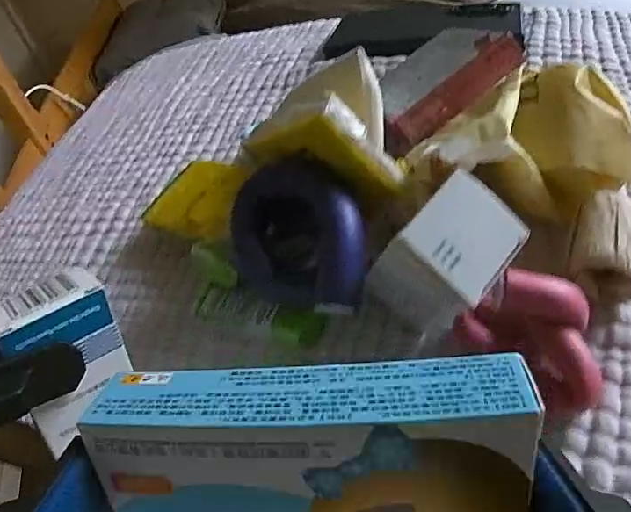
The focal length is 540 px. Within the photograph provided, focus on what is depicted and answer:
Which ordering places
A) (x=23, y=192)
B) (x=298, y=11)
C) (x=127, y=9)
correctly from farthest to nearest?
(x=127, y=9)
(x=298, y=11)
(x=23, y=192)

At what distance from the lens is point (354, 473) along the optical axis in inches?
3.71

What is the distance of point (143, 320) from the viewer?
11.51 inches

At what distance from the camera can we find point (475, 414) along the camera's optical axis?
8.8cm

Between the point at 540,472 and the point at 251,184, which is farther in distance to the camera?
the point at 251,184

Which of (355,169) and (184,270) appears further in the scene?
(184,270)

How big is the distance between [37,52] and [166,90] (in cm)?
225.3

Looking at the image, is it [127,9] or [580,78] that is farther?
[127,9]

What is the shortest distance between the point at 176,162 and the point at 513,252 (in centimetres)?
28.0

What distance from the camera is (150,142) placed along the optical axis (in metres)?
0.43

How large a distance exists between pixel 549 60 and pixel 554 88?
0.499ft

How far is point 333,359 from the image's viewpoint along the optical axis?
0.787 feet

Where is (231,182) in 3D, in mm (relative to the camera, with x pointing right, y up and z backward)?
(-49, 44, -316)

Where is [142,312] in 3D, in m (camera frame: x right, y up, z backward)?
(-0.098, -0.031, -0.297)

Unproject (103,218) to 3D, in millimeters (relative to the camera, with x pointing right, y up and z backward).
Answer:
(-154, 30, -377)

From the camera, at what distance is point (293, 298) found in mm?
230

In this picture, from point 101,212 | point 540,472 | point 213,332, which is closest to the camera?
point 540,472

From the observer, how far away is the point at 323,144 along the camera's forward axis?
0.716 feet

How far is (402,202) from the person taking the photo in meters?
0.22

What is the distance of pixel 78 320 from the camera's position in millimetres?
168

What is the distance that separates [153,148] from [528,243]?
305 mm

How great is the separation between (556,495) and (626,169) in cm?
19.3

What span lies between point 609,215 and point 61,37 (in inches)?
101.81
